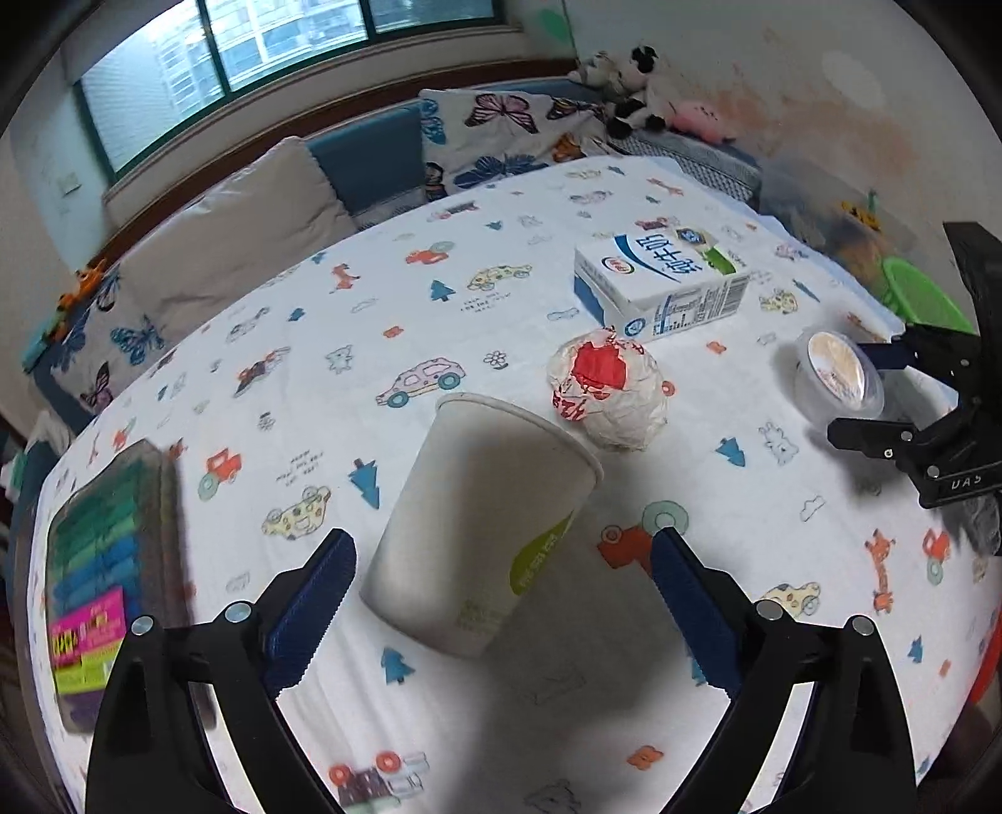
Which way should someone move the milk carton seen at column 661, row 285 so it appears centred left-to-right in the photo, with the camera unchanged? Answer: left
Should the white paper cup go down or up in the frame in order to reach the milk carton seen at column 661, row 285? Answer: up
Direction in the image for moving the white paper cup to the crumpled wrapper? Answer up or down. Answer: up
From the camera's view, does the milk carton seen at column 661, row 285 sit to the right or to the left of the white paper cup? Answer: right
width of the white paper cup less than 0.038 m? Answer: no
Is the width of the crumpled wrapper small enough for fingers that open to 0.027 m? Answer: no
